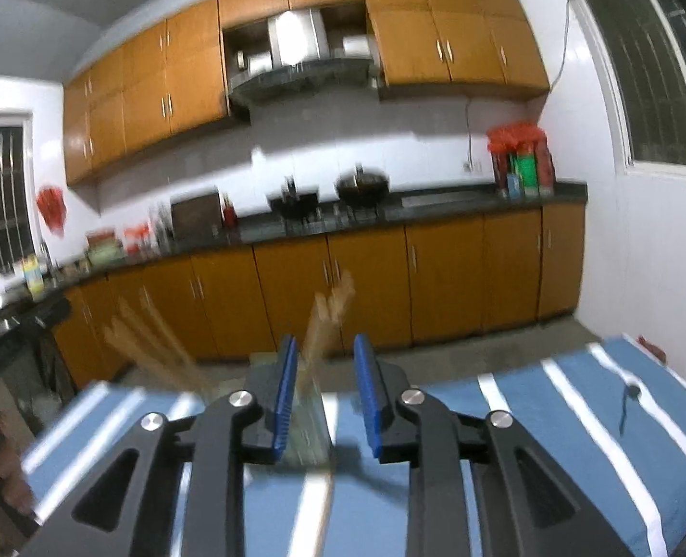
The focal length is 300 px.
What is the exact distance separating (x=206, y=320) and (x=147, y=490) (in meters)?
1.729

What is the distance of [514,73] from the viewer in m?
1.251

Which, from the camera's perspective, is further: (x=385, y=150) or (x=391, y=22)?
(x=385, y=150)

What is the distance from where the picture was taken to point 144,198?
193.6 cm

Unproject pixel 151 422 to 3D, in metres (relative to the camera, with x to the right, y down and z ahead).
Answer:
(-0.052, 0.041, 0.062)

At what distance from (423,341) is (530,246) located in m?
0.807

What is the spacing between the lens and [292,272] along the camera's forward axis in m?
1.474

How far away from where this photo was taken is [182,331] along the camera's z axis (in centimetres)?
162.5

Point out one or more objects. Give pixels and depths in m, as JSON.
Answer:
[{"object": "wooden stick", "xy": [323, 518], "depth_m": 0.247}, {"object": "holder", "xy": [310, 430], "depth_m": 0.288}]

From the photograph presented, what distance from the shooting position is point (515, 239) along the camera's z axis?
1.373 metres

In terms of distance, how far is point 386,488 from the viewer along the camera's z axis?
0.281 m

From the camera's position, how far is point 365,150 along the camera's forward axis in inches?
70.99

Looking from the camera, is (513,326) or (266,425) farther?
(513,326)

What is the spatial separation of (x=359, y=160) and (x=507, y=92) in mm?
1162

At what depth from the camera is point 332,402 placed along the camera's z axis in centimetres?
44.7

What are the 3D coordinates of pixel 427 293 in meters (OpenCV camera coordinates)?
(0.439, 0.078, 1.490)

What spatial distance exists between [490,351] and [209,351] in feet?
5.437

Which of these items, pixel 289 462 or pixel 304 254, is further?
pixel 304 254
